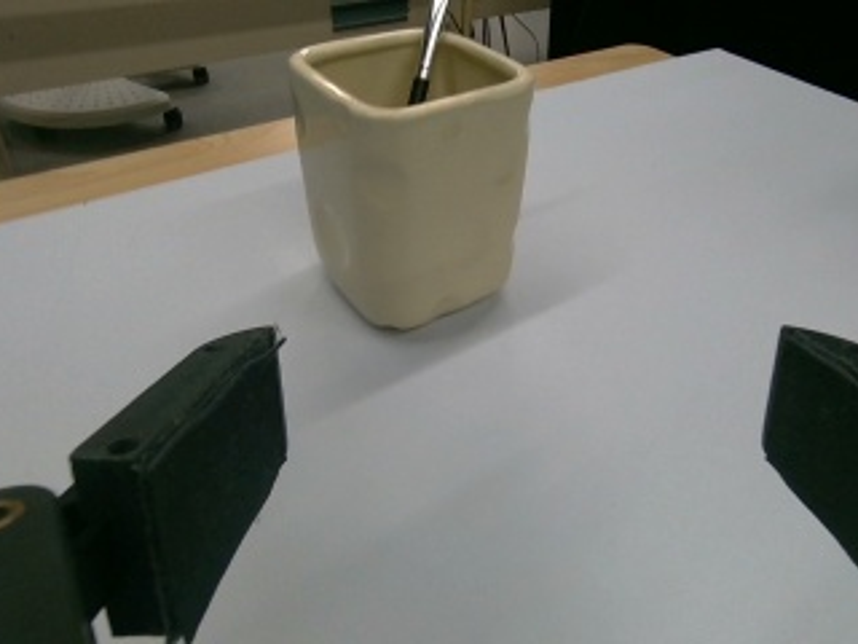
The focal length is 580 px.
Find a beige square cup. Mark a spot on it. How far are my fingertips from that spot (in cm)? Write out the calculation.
Where the fingertips would meet: at (514, 360), depth ~ 11.4 cm
Beige square cup: at (414, 167), depth ~ 21.3 cm
Ahead = object depth - fingertip depth = 21.3 - 11.4 = 9.9 cm
Right of the fingertips ~ -2.8 cm
Down from the fingertips ~ -6.4 cm
Distance = sqrt(ahead**2 + right**2 + down**2) = sqrt(9.9**2 + (-2.8)**2 + (-6.4)**2) = 12.1 cm
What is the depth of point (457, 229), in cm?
24.3
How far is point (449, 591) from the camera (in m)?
0.187
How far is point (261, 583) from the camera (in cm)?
18.7
